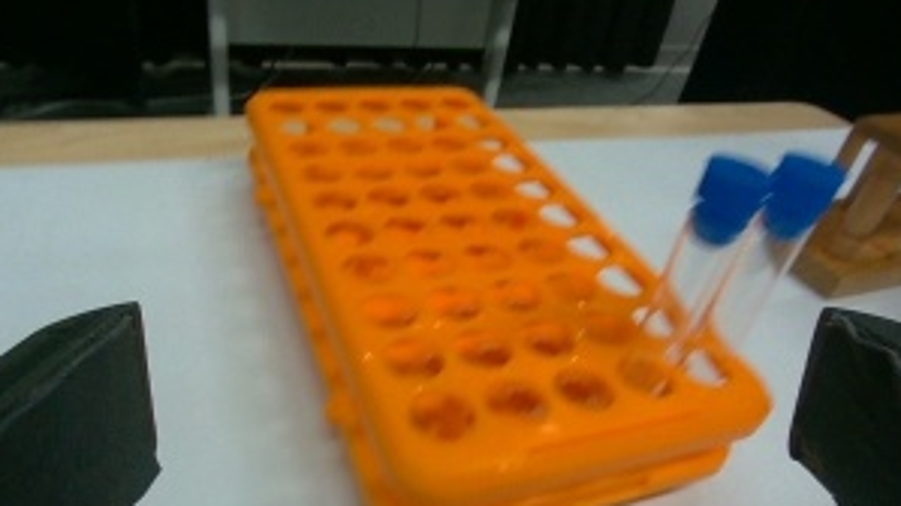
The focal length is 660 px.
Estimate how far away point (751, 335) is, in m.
0.304
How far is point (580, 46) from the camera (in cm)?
244.2
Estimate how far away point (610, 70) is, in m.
2.579
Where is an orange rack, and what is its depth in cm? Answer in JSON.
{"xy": [468, 284], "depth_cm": 22.5}
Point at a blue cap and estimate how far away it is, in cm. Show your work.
Pixel: (806, 179)
Opposite edges: (778, 235), (816, 160)
Apparent span = √((816 - 778)² + (235 - 160)²) = 84 px
True span ≈ 2.1 cm
Depth = focal length × true span / apparent span = 660 × 2.1 / 84 = 16.5 cm
